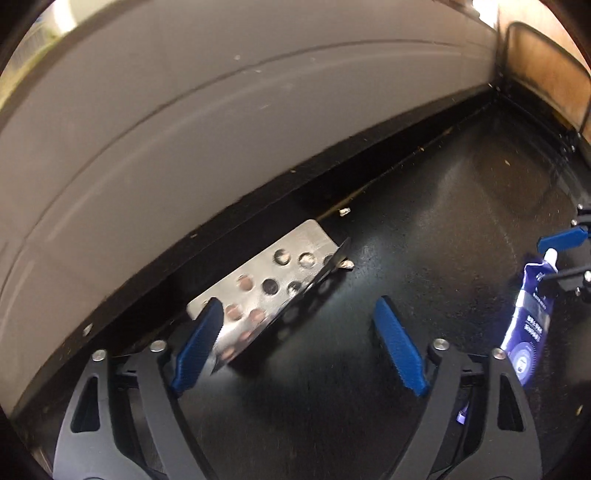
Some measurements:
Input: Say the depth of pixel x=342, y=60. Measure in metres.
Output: 0.121 metres.
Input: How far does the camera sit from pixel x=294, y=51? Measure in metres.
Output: 0.101 metres.
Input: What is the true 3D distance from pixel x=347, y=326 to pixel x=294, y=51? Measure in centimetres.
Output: 16.5 centimetres.
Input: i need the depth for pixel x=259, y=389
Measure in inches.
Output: 4.2 inches.
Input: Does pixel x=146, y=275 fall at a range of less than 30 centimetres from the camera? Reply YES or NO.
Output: YES.
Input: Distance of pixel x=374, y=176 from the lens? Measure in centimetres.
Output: 17.9 centimetres.
